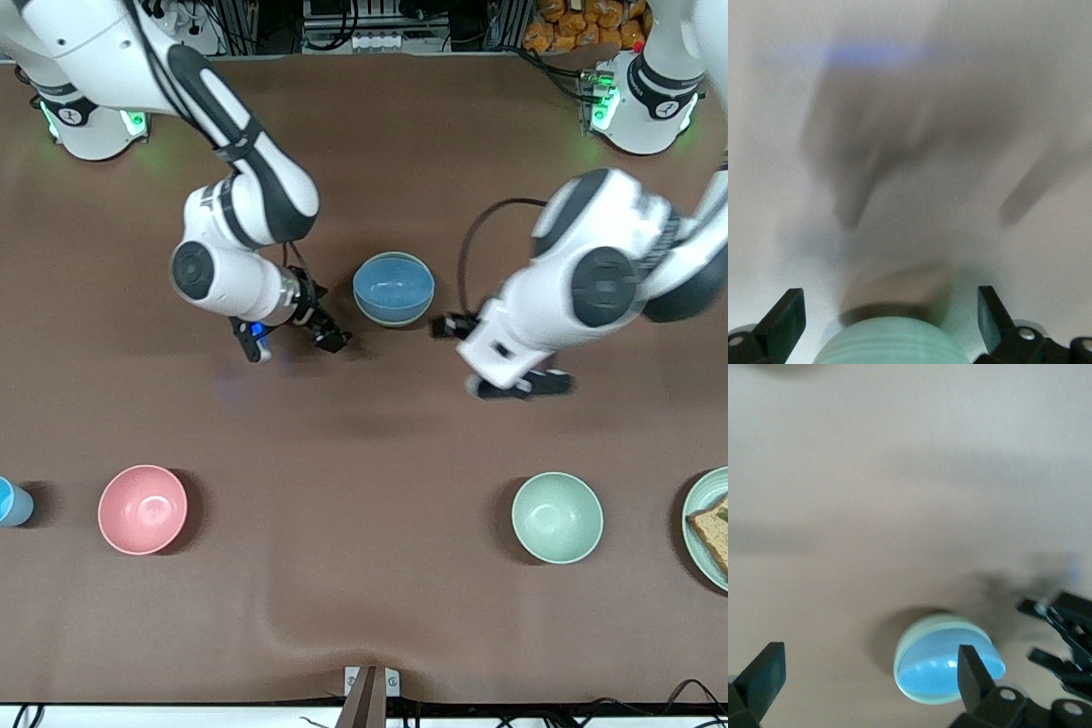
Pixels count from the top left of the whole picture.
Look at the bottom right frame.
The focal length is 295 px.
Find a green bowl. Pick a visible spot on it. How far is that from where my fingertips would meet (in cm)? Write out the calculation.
Where the fingertips would meet: at (871, 660), depth ≈ 16.4 cm
Green bowl: at (907, 646), depth ≈ 36.0 cm
Ahead = object depth - fingertip depth = 36.0 - 16.4 = 19.6 cm
Right of the fingertips ≈ 3.1 cm
Down from the fingertips ≈ 5.7 cm
Distance = sqrt(ahead^2 + right^2 + down^2) = sqrt(19.6^2 + 3.1^2 + 5.7^2) = 20.6 cm
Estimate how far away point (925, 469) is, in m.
0.326
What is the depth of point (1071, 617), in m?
0.314
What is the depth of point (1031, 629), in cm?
44.1
